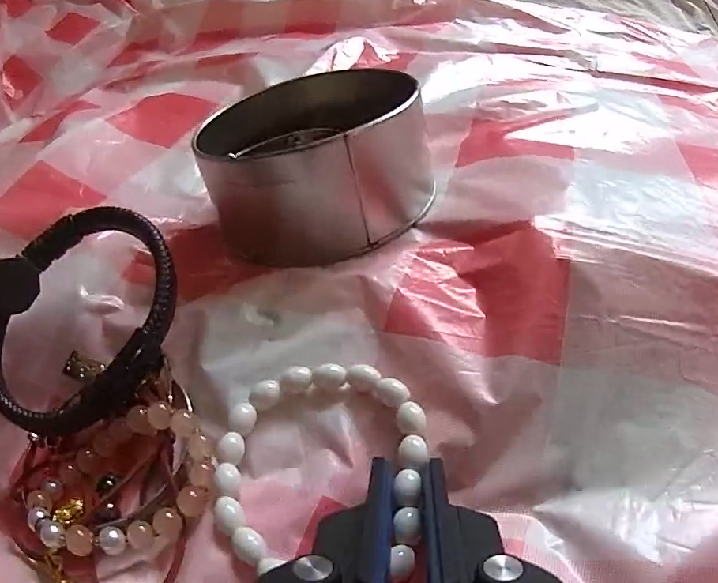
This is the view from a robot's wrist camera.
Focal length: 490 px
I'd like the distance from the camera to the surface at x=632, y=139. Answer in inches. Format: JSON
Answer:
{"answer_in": 8.2}
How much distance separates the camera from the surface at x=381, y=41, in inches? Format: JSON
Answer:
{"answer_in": 13.7}
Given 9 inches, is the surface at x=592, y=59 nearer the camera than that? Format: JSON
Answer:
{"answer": false}
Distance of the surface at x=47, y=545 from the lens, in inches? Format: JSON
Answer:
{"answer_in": 3.9}
